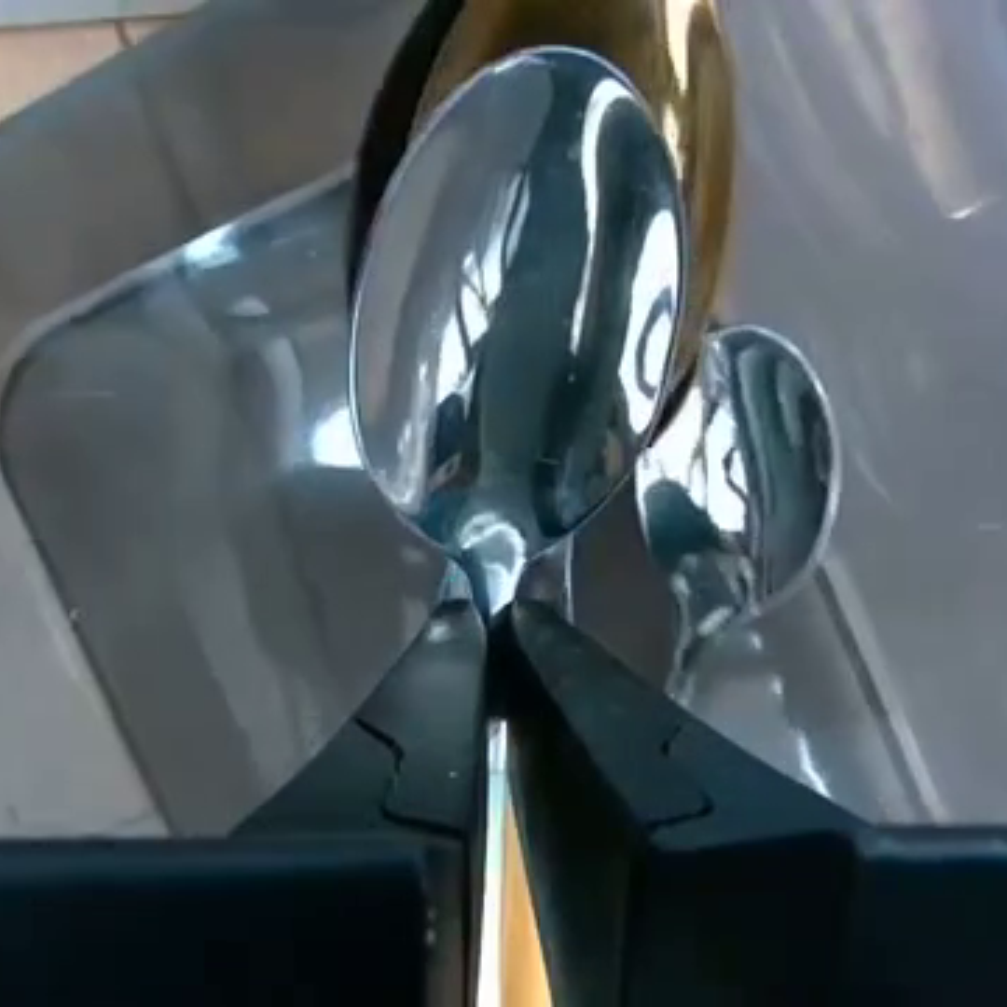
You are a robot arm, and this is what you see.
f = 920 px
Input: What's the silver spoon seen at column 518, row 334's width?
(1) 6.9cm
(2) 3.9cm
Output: 2
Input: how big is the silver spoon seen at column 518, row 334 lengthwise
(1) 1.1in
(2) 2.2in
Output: 2
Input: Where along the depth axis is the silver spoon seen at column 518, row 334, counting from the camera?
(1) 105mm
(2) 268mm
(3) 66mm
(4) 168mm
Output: 1
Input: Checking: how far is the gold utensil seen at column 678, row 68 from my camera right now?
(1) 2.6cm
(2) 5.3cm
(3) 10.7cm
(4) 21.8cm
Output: 3
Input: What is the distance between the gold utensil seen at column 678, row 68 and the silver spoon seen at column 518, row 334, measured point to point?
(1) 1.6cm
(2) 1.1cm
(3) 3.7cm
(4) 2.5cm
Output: 3
